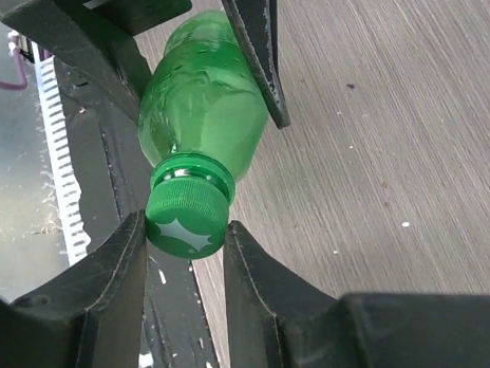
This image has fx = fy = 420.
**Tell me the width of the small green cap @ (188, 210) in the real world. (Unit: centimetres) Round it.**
3 centimetres, roughly.

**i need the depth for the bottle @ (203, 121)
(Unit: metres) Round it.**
Maybe 0.17 metres.

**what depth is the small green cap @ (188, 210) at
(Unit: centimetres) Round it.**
About 13 centimetres from the camera.

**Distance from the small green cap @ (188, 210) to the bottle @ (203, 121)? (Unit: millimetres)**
Roughly 47 millimetres.

